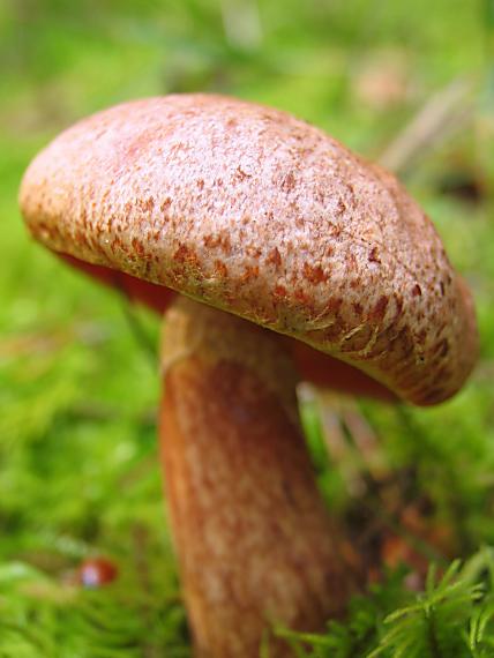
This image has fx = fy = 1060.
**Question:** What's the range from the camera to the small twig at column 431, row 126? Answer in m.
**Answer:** 0.357

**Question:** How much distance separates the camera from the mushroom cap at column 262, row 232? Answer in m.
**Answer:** 0.177

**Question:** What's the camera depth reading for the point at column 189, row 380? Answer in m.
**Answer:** 0.215

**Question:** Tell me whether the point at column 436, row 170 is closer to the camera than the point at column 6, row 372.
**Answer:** no

